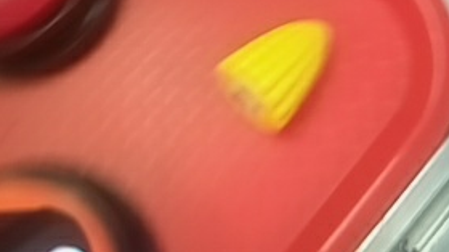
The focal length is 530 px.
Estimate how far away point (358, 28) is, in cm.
22.2
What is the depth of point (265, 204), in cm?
19.9
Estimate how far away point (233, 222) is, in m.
0.196
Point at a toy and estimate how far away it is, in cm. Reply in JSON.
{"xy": [278, 73], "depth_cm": 18.9}
